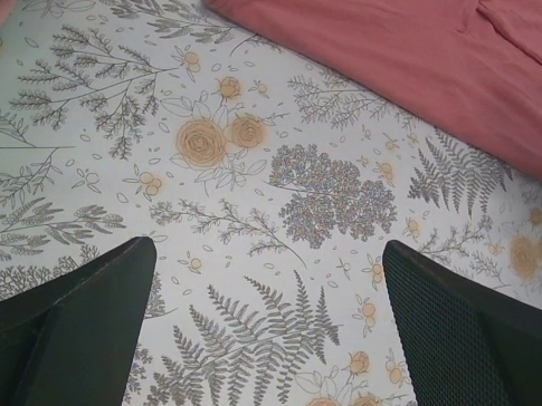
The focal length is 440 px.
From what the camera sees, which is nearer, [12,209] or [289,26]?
[12,209]

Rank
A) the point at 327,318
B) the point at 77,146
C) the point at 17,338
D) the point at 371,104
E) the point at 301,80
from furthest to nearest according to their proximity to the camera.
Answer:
the point at 371,104 > the point at 301,80 > the point at 327,318 > the point at 77,146 > the point at 17,338

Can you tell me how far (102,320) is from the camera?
106mm

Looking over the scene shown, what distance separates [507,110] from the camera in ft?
1.619

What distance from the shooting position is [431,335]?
0.105m

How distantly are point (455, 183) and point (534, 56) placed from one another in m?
0.234

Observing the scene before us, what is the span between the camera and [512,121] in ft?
1.623

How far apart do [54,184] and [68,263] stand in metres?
0.054

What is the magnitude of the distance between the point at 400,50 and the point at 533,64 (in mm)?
218

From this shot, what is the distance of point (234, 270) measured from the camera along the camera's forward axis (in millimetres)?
333

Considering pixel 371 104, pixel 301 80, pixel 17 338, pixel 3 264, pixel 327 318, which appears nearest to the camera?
pixel 17 338

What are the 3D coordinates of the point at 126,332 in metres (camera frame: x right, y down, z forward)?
(-0.041, 0.037, 0.124)

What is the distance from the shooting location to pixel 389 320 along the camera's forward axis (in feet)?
1.256

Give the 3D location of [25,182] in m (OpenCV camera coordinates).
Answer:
(-0.161, -0.014, 0.284)

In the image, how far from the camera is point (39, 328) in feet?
0.256

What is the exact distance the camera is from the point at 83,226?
294 mm

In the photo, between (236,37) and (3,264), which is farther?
(236,37)

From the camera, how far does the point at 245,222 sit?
344 millimetres

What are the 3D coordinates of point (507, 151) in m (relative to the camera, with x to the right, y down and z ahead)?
(0.262, -0.057, 0.480)

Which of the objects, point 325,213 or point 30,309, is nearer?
point 30,309

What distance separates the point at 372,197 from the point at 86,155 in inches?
9.56

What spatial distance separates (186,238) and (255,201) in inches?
2.50

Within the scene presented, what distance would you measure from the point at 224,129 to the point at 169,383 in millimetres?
191
